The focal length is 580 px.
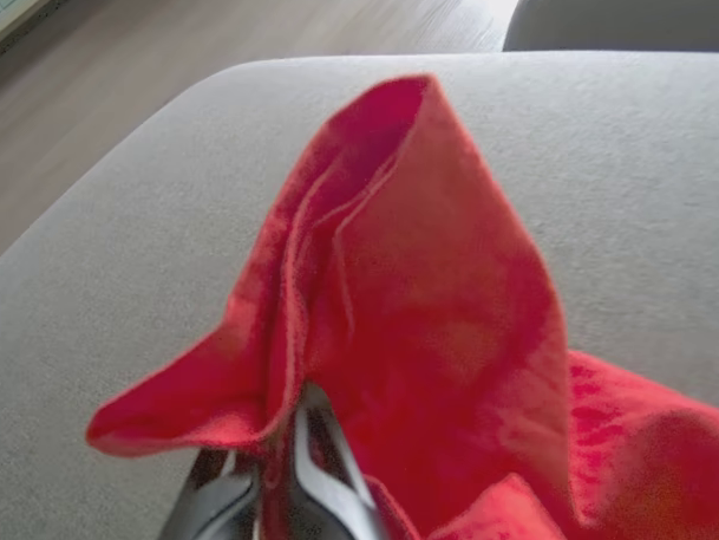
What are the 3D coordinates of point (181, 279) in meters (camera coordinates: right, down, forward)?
(-0.092, 0.004, 0.294)

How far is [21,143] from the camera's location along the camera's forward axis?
1.49 metres

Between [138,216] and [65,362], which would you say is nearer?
[65,362]

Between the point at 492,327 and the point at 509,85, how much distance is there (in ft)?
0.76

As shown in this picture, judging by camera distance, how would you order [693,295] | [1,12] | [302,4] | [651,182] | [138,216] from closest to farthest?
1. [693,295]
2. [651,182]
3. [138,216]
4. [302,4]
5. [1,12]

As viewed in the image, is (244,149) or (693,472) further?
(244,149)

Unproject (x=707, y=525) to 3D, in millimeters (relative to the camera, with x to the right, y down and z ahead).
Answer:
(84, 62, 146)

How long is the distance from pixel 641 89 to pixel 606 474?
0.653ft

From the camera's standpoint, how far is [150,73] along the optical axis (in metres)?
1.51

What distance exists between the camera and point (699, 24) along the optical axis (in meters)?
0.44

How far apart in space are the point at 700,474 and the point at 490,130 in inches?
7.49

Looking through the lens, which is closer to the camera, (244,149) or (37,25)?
(244,149)

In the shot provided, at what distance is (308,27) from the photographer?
1.38 m

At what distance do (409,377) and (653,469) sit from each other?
8.0 cm

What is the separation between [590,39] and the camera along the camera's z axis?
0.48 m

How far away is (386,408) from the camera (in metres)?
0.11

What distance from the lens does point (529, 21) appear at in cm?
52.5

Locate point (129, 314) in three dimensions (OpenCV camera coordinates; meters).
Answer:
(-0.119, 0.022, 0.289)

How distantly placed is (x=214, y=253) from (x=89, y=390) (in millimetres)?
94

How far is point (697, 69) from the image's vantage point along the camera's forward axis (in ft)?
0.96

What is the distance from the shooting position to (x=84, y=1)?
2159mm

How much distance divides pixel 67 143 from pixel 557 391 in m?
1.52

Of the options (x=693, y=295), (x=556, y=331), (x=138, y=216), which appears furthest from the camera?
(x=138, y=216)
